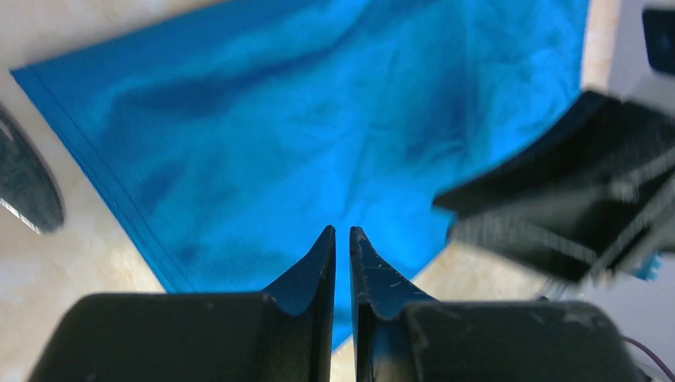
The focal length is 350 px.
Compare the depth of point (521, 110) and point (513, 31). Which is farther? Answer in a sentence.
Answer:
Point (521, 110) is more distant.
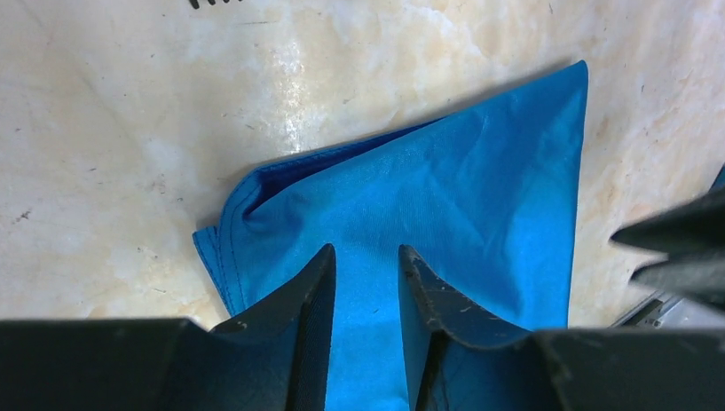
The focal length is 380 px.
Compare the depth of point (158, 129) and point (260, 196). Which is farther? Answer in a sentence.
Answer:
Point (260, 196) is more distant.
